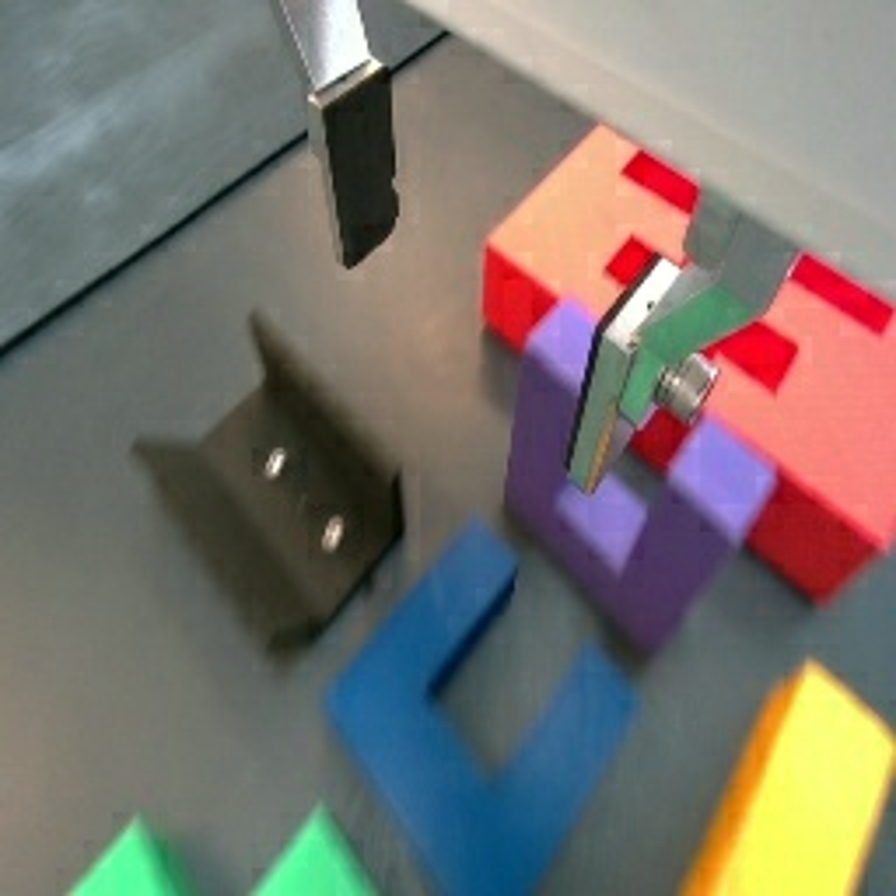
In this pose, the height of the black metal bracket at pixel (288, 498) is 5cm.
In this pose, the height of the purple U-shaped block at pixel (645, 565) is 10cm.
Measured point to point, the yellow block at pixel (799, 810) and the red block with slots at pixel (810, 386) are 15cm apart.
